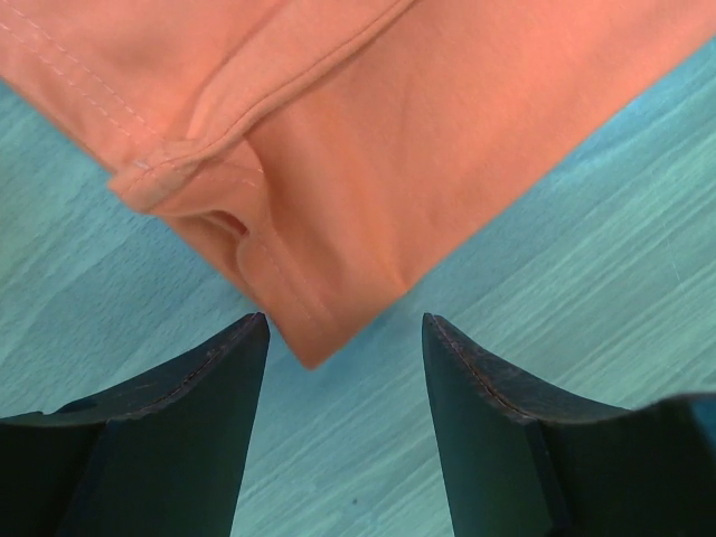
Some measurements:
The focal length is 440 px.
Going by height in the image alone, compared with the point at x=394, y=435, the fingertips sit higher.
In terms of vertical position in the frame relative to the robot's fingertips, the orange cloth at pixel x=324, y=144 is further up.
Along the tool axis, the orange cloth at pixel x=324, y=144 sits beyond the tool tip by 1.3 inches.
